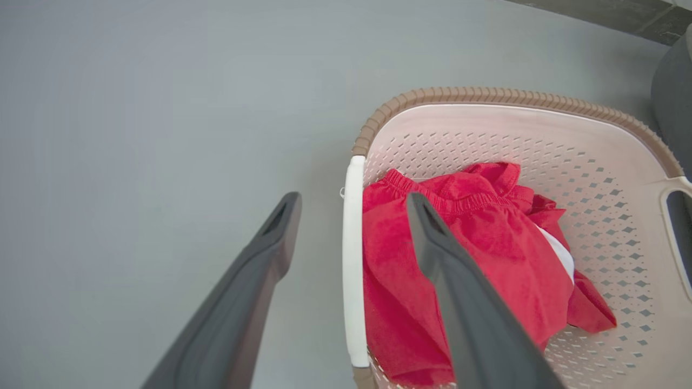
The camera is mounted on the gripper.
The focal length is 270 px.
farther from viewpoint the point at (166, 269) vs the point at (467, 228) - the point at (166, 269)
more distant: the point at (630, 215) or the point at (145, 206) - the point at (145, 206)
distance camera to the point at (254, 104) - 32.6 cm
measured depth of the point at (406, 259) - 18.6 cm
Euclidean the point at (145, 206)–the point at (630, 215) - 47.0 cm
